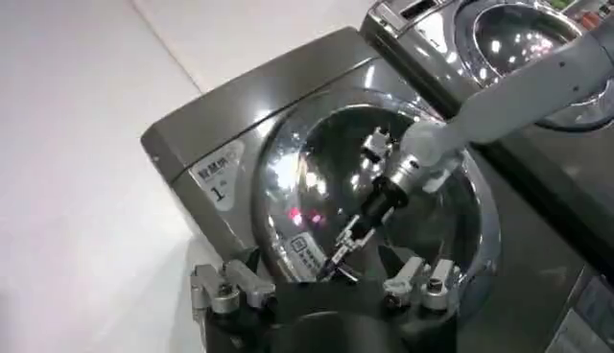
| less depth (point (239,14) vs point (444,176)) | point (444,176) |
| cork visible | no |
